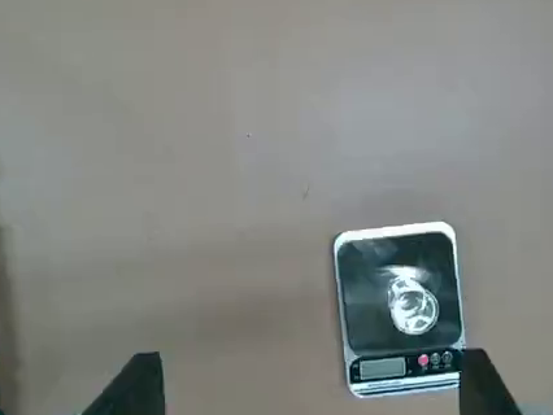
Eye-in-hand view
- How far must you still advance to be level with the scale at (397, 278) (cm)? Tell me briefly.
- That'd be 42.5 cm.
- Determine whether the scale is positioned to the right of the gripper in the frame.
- Yep.
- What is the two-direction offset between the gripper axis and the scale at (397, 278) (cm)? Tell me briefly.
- It's 7.1 cm right and 11.4 cm down.
